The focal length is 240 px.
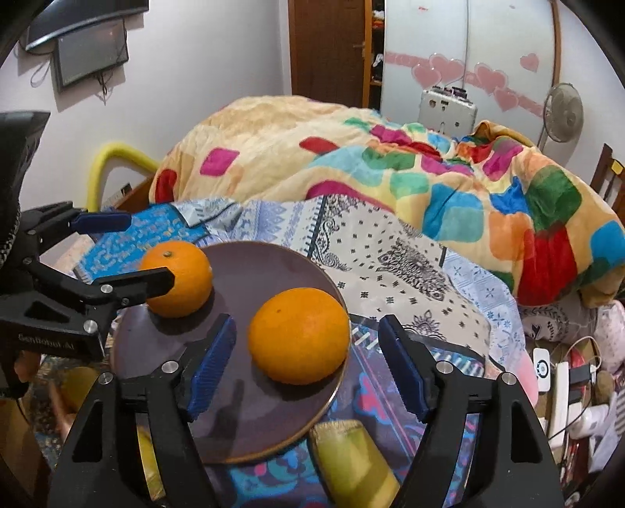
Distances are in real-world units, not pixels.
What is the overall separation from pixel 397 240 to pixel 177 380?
0.28 metres

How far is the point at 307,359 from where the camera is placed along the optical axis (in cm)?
12.2

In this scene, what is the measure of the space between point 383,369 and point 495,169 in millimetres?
682

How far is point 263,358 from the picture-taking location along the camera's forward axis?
0.13 meters

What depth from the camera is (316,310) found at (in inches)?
5.22

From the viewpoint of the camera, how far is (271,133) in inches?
22.29

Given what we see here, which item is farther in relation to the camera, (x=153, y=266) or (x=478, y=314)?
(x=478, y=314)

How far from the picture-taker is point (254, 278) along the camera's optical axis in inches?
8.50

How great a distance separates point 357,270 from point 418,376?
0.655 feet

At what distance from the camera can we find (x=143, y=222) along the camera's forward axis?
0.30 metres

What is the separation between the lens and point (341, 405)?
0.14 meters

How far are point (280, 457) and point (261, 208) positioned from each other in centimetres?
34.3

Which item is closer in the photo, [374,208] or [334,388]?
[334,388]

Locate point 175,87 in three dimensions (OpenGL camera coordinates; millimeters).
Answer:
(-804, 1062, -1048)

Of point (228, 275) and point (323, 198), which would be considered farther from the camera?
point (323, 198)

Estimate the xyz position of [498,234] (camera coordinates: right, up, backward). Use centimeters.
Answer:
(33.4, 4.3, -31.9)

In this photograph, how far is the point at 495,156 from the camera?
512 mm
